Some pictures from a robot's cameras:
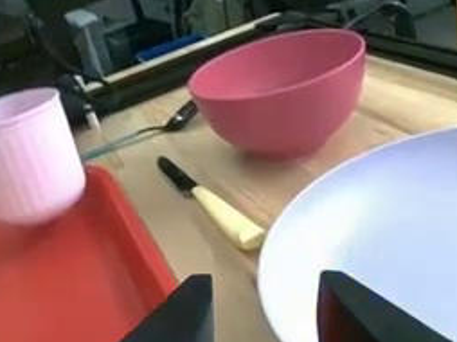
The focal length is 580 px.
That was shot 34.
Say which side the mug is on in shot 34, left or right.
left
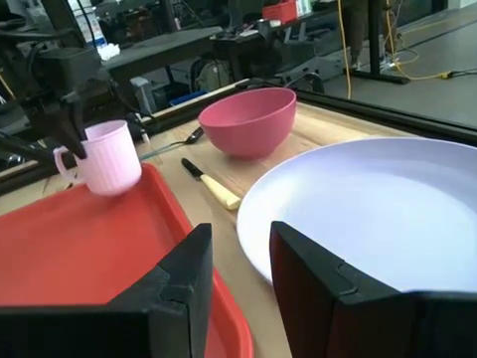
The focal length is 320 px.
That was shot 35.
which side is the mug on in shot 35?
left
